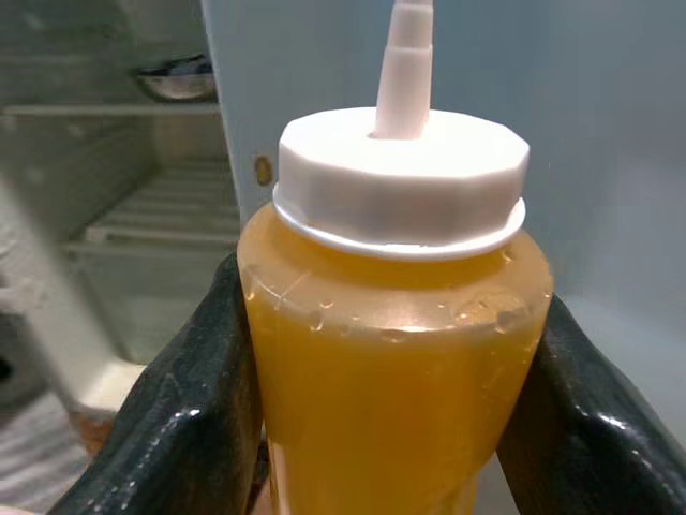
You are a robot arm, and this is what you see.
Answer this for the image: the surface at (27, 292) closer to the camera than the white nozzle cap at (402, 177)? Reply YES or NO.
NO

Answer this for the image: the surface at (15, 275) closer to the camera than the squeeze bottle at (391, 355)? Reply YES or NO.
NO

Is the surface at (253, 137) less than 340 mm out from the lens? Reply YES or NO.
YES

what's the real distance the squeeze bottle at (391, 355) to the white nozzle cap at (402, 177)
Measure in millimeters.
Around 22 mm, point to point.

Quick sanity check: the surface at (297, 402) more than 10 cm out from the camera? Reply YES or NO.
NO

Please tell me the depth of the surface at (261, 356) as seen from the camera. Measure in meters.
Its depth is about 0.065 m.

